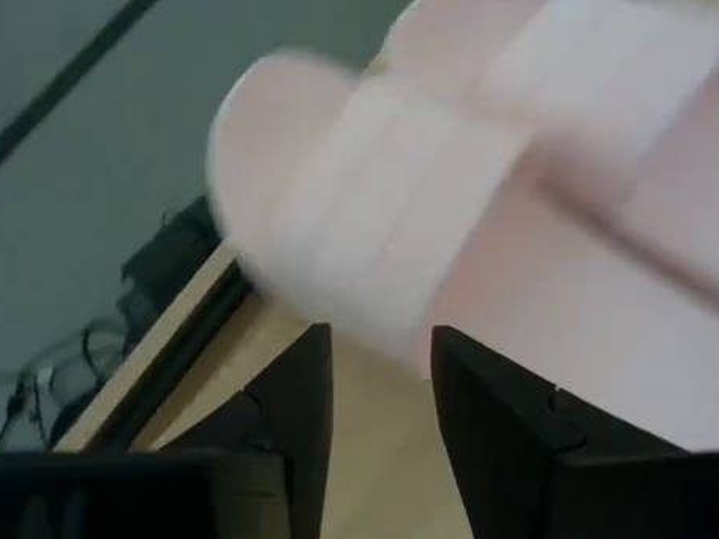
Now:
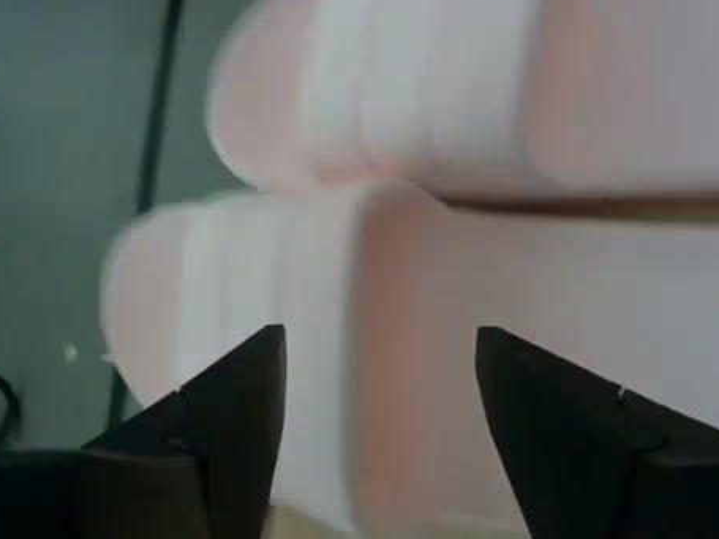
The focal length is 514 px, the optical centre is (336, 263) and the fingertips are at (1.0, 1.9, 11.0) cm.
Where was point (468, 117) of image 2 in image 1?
[614, 142]
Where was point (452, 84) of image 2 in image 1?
[615, 116]
